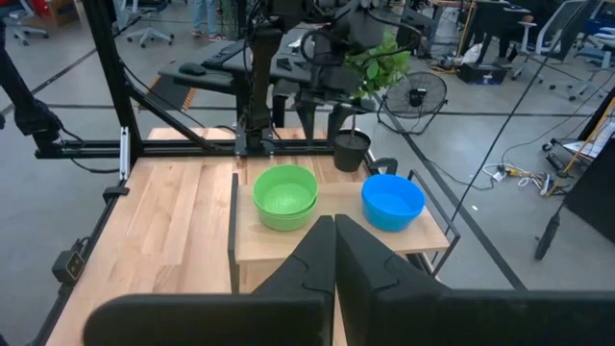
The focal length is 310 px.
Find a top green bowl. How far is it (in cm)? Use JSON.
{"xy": [286, 185], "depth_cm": 62.9}
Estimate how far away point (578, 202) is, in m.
2.123
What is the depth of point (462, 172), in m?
2.471
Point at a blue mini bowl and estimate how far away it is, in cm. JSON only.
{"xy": [394, 197], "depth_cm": 62.9}
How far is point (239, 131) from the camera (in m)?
1.030
